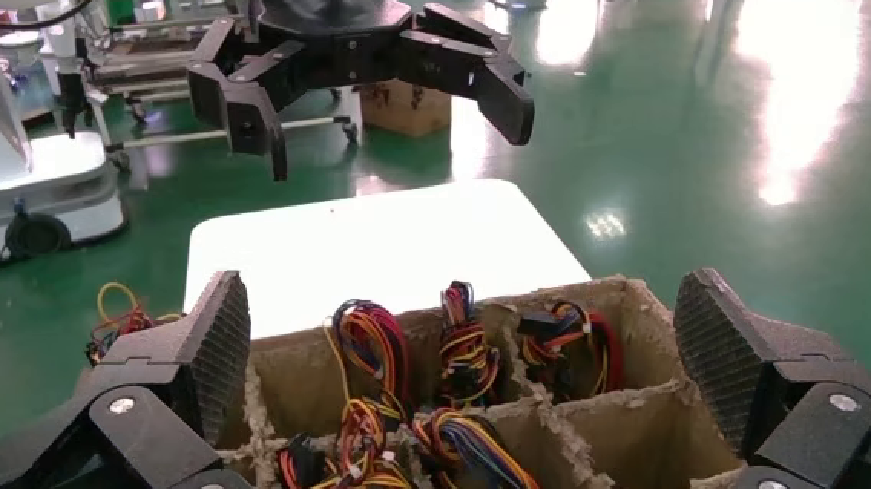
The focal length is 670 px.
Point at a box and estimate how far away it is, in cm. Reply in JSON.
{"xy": [408, 109], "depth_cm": 332.7}
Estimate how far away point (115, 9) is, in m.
3.767
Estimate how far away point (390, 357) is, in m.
0.459
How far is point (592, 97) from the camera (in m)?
3.688
